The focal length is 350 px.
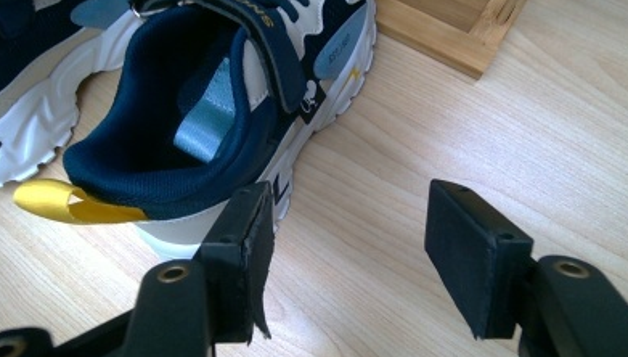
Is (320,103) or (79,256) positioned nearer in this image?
(320,103)

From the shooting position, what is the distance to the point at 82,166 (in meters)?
0.125

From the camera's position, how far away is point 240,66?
0.135 m

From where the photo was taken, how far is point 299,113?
0.166 metres

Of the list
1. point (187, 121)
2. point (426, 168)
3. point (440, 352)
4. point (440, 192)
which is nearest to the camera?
point (440, 192)

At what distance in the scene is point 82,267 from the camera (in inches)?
8.75

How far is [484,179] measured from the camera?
0.671 feet

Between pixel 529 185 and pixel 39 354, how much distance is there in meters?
0.224

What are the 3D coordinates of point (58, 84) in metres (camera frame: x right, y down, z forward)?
(-0.168, -0.062, 0.234)

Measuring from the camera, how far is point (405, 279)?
197 mm

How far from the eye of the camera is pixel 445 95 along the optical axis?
8.65 inches

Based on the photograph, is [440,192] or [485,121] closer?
[440,192]

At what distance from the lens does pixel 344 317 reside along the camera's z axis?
0.196m

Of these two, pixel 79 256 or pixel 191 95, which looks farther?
pixel 79 256

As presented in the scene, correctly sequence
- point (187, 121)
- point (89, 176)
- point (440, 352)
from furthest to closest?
1. point (440, 352)
2. point (187, 121)
3. point (89, 176)

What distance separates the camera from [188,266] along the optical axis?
0.070 meters

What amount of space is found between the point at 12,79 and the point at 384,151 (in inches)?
8.83

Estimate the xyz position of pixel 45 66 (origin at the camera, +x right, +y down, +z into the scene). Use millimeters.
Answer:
(-167, -70, 221)

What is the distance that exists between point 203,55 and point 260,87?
0.062 meters

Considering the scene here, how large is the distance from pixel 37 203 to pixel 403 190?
0.172 metres

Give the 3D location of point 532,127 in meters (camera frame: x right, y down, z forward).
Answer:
(0.133, -0.031, 0.208)

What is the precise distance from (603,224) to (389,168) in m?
0.123

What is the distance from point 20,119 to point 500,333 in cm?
27.7
